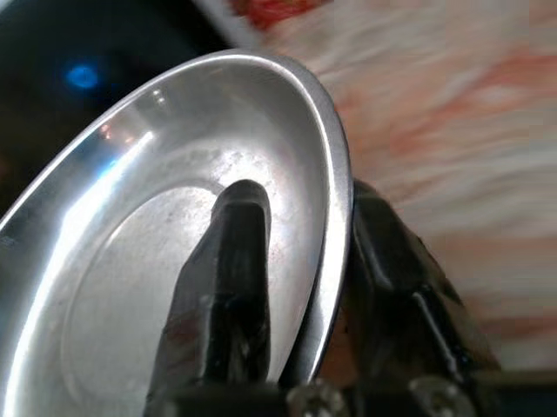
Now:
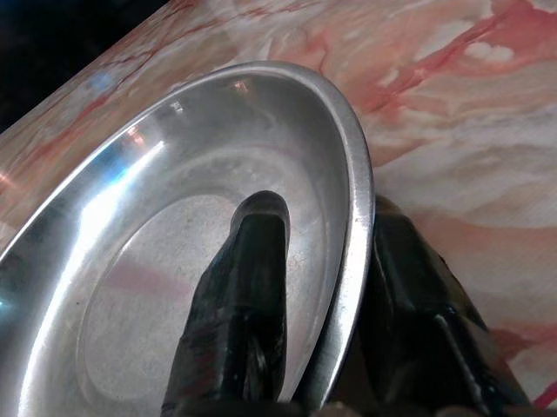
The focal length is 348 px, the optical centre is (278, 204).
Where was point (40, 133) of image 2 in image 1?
hidden
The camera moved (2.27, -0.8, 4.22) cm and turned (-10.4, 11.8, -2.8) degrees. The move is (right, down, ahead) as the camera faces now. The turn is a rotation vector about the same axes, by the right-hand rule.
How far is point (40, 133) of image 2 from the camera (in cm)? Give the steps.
Same point in image 1: hidden, so can't triangulate
Depth ≈ 53.0 cm
